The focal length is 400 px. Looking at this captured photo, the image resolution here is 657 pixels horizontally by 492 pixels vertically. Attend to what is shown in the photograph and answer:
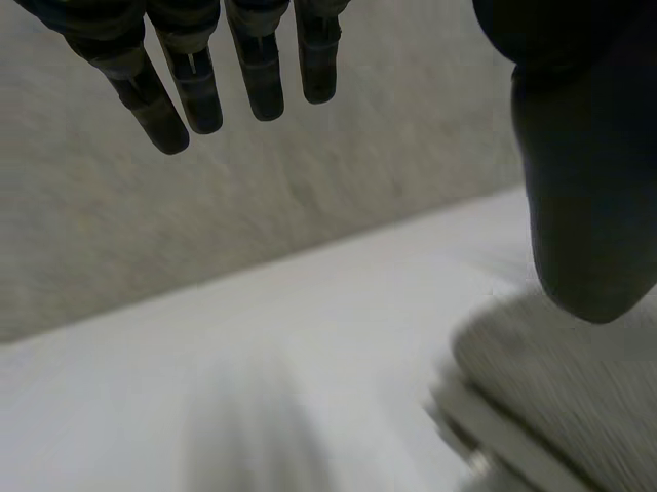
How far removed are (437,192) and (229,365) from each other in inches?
20.35

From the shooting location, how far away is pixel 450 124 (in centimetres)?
75.7

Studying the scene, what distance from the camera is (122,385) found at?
1.568 feet

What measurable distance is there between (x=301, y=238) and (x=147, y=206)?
0.840ft

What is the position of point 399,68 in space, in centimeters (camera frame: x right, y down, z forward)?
(12.2, -31.4, 69.4)

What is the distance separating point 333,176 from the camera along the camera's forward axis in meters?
0.708

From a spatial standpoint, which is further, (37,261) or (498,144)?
(498,144)

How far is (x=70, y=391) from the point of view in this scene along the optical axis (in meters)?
0.487

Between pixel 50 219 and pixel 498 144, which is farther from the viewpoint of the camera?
pixel 498 144

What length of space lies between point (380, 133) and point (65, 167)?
498mm

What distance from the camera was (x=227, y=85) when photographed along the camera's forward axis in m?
0.612

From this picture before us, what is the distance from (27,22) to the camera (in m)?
0.514

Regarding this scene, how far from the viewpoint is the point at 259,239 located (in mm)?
694

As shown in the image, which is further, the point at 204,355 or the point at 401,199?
the point at 401,199

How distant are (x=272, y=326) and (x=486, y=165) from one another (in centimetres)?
54.8

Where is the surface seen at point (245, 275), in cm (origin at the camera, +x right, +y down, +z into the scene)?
(-14.2, 4.4, 68.4)

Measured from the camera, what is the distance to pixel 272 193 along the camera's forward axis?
68.1cm

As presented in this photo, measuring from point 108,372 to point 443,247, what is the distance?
1.680 feet

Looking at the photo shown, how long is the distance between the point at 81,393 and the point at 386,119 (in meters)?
0.613

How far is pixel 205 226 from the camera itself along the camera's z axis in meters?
0.659

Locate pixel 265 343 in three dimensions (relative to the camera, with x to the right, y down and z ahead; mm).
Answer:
(-80, 119, 505)
